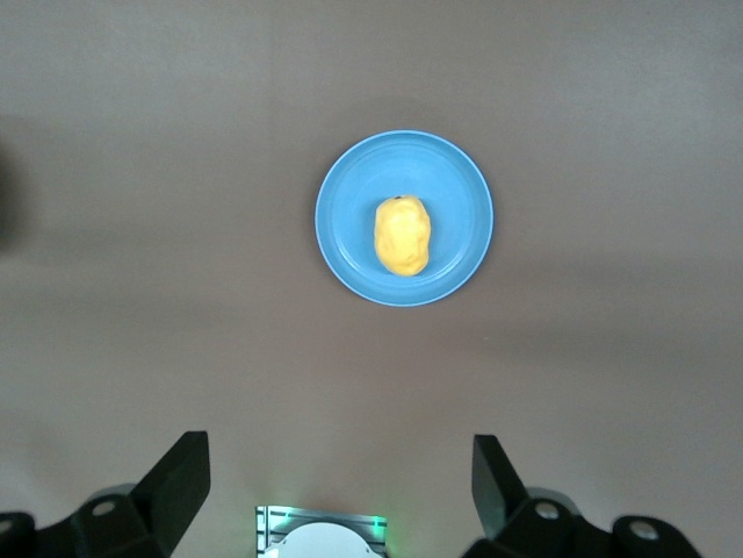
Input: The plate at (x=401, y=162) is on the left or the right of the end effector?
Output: Right
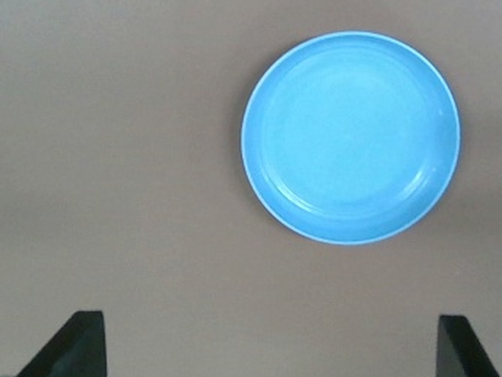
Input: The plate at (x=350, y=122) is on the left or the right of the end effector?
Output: Right
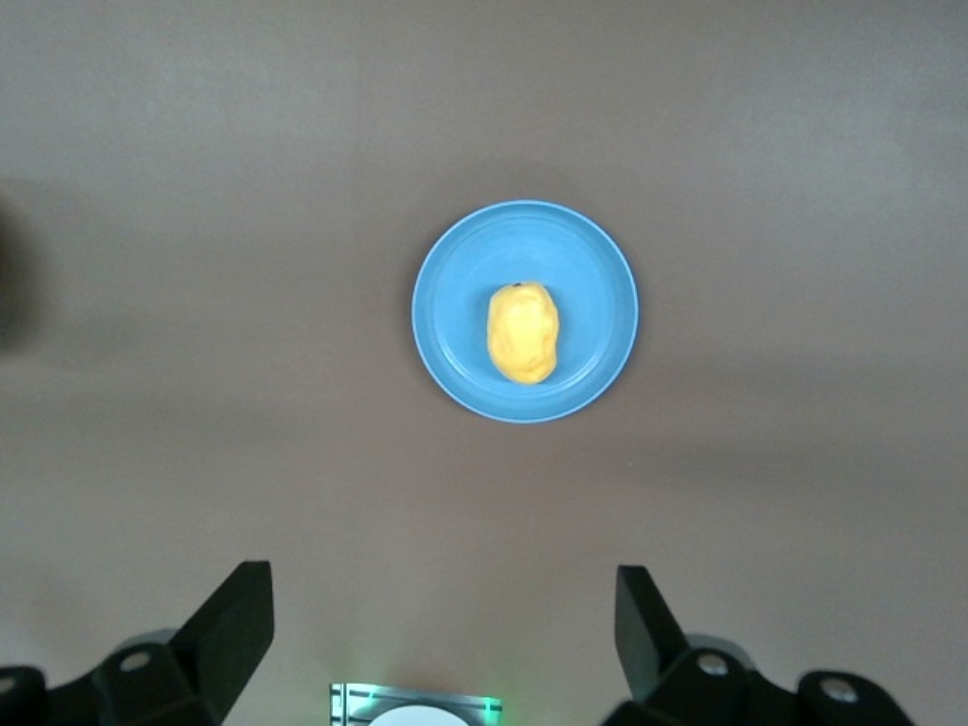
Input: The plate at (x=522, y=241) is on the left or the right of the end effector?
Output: Right
